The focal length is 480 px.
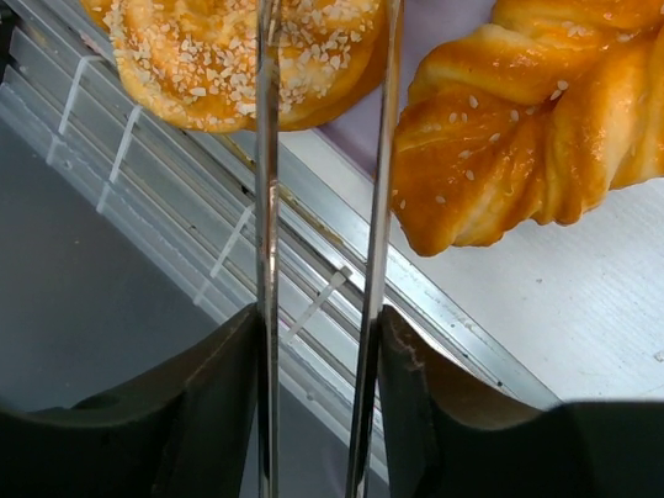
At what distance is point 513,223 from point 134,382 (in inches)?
6.24

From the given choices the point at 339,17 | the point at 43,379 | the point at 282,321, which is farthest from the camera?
the point at 43,379

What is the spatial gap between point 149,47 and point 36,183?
26.4 centimetres

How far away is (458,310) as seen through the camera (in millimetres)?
269

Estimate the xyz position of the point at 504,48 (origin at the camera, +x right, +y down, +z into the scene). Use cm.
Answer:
(6.3, -7.3, 17.7)

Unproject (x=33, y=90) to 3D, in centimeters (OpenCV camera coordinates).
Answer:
(-21.3, -11.3, 34.8)

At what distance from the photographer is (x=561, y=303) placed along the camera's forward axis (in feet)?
0.790

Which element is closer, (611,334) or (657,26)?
(657,26)

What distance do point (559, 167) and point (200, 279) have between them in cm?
24.7

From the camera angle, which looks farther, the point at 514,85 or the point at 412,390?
the point at 514,85

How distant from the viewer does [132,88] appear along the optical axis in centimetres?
18.3

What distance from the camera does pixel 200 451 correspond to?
0.255 feet

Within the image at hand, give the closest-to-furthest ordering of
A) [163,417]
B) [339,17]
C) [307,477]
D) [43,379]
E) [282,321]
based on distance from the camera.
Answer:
[163,417] < [339,17] < [282,321] < [307,477] < [43,379]

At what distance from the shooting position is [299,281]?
0.308m

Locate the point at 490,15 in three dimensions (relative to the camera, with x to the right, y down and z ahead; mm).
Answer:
(69, -102, 211)

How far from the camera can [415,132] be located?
203mm

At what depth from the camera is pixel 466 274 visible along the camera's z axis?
0.257 meters

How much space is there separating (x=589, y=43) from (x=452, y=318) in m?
0.154

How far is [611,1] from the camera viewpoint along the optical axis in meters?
0.161

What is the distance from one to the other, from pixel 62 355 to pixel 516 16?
449 millimetres

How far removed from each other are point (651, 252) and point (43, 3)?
0.391 meters

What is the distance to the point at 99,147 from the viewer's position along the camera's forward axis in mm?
339

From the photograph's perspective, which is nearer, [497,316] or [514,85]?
[514,85]
